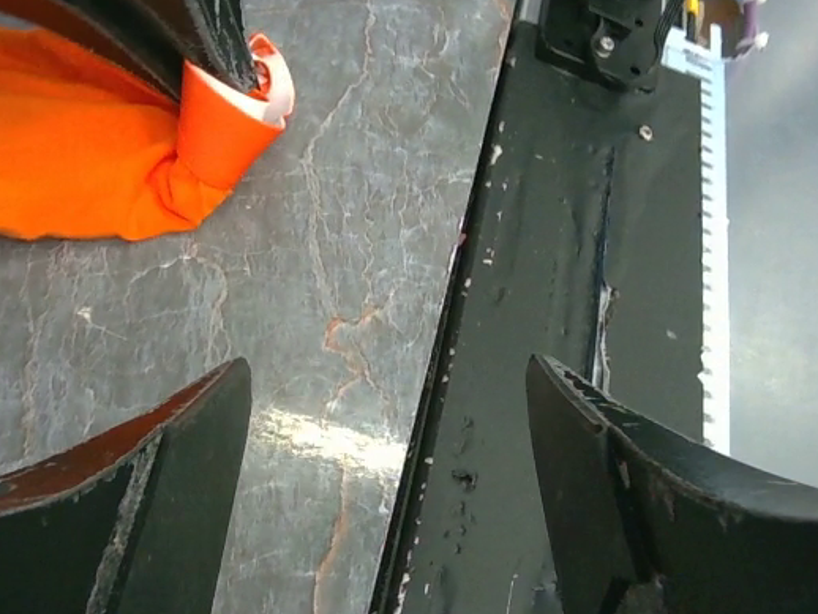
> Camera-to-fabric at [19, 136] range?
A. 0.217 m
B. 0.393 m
A
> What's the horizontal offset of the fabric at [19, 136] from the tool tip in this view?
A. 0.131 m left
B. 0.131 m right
A
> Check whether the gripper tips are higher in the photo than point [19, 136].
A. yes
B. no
B
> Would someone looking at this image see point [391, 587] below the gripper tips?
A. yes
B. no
A
